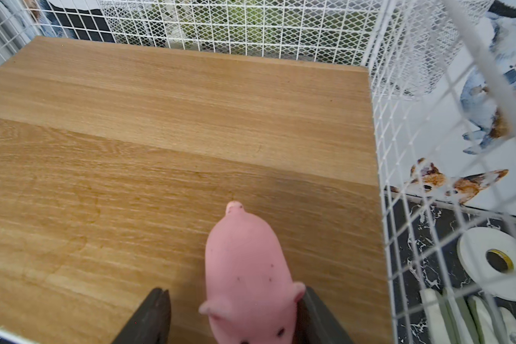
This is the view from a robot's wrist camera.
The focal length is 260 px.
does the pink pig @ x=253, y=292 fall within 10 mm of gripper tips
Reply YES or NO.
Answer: NO
